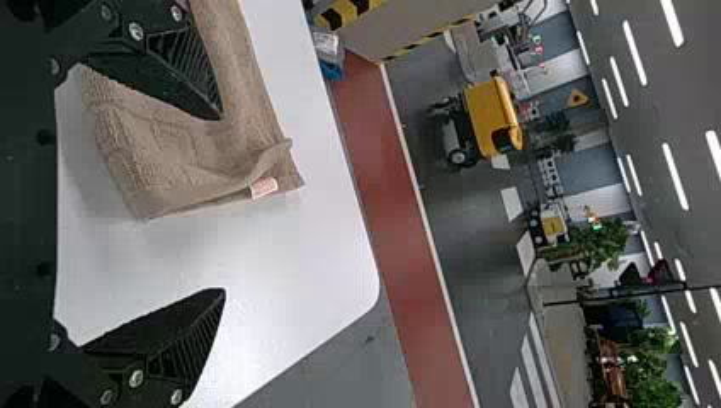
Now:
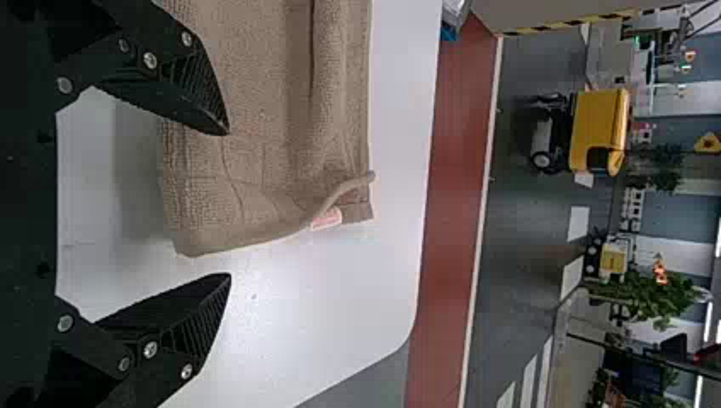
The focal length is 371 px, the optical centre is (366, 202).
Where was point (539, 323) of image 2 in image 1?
[517, 305]
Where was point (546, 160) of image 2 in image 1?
[462, 156]
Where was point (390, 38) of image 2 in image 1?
[270, 48]
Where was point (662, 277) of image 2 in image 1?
[597, 224]
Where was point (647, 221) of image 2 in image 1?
[566, 183]
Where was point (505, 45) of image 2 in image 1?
[388, 69]
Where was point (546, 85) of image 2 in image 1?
[436, 95]
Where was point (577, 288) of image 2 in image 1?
[535, 260]
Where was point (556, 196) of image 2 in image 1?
[483, 185]
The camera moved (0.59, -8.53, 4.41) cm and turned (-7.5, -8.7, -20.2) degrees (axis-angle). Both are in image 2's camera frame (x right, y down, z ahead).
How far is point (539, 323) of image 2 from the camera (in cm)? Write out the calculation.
Same point in image 1: (517, 305)
Lens distortion: small
Without the rotation = (517, 305) rotated by (7.5, 8.7, 20.2) degrees = (540, 317)
Shift in y = 317 - 323 = -6 px, too small to triangulate
Estimated depth ≈ 485.2 cm
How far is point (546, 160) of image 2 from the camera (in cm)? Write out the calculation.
Same point in image 1: (462, 156)
Lens distortion: small
Without the rotation = (462, 156) rotated by (7.5, 8.7, 20.2) degrees = (546, 152)
Shift in y = 152 - 160 = -8 px, too small to triangulate
Estimated depth ≈ 352.6 cm
